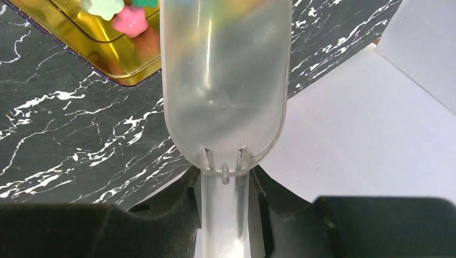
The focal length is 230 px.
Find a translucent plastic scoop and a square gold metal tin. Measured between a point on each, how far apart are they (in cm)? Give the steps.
Translucent plastic scoop: pixel (225, 36), depth: about 10.2 cm
Square gold metal tin: pixel (124, 56), depth: about 15.9 cm
Gap in the image plane: about 7.1 cm
Depth gap = 15.9 - 10.2 = 5.7 cm
Straight-line distance = sqrt(gap in the image plane^2 + depth gap^2) = sqrt(7.1^2 + 5.7^2) = 9.1 cm
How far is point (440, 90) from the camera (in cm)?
47.8
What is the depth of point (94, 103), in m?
0.22
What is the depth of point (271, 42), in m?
0.10
